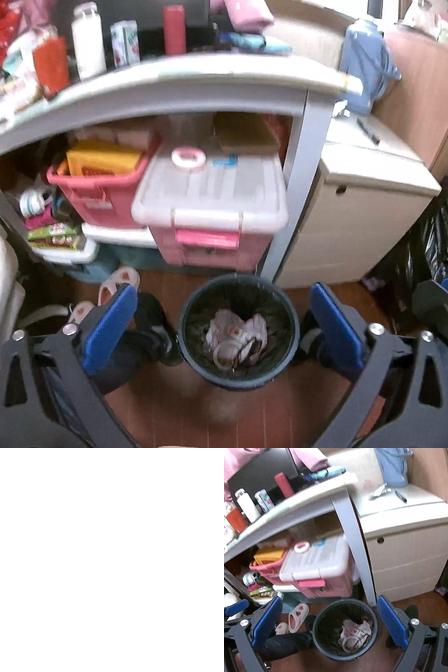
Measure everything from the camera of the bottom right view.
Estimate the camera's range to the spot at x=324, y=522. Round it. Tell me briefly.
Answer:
The camera is 54 centimeters from the spot at x=324, y=522.
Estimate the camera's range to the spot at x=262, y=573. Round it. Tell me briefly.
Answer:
The camera is 55 centimeters from the spot at x=262, y=573.
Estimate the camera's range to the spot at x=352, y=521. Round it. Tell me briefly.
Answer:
The camera is 35 centimeters from the spot at x=352, y=521.
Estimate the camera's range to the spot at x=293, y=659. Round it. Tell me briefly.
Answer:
The camera is 60 centimeters from the spot at x=293, y=659.
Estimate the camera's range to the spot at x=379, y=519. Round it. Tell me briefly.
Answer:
The camera is 36 centimeters from the spot at x=379, y=519.
